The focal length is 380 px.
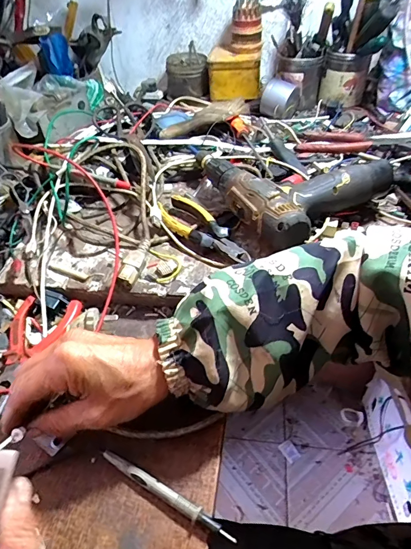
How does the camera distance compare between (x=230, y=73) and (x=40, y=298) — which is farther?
(x=230, y=73)

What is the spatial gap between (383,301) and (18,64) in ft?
2.674

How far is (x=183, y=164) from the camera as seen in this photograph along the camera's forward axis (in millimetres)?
571

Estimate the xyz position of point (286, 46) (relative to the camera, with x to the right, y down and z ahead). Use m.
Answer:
(0.159, -0.447, 0.753)

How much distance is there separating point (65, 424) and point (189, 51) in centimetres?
80.7

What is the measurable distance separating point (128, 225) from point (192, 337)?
24.9cm

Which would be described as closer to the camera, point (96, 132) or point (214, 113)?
point (96, 132)

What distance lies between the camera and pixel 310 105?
2.492 ft

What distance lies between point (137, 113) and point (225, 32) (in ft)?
1.026

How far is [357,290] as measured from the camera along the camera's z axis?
31.9cm

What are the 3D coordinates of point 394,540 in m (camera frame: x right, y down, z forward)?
(0.289, 0.406, 0.585)

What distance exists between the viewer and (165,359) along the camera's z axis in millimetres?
301

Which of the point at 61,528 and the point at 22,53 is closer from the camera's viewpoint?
the point at 61,528

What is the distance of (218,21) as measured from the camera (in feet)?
2.622

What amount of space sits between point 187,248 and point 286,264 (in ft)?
0.544

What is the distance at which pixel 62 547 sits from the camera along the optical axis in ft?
0.933

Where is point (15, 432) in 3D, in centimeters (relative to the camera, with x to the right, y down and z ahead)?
(-14.5, 12.1, 29.3)

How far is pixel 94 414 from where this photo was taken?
0.288m

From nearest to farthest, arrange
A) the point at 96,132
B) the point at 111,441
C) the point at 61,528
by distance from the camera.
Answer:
the point at 61,528 < the point at 111,441 < the point at 96,132

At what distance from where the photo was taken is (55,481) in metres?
0.317

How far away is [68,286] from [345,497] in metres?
0.964

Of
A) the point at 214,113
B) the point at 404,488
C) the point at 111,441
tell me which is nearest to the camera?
the point at 111,441

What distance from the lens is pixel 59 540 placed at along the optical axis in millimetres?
287
